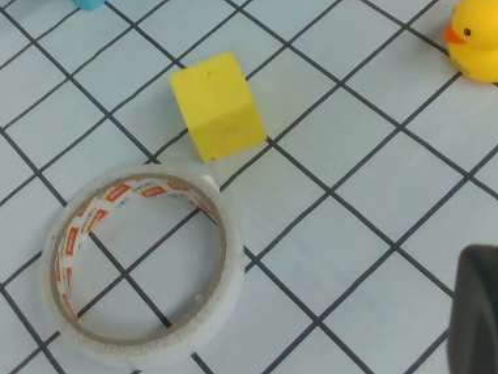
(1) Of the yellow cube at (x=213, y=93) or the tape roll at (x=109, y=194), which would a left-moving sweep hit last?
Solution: the tape roll
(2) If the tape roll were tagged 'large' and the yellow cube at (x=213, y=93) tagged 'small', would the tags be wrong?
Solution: no
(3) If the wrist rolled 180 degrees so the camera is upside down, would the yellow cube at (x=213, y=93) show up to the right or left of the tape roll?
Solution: left
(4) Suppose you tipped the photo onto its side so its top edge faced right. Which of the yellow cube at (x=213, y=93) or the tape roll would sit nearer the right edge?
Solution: the yellow cube
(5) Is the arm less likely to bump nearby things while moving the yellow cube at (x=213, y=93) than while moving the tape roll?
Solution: yes
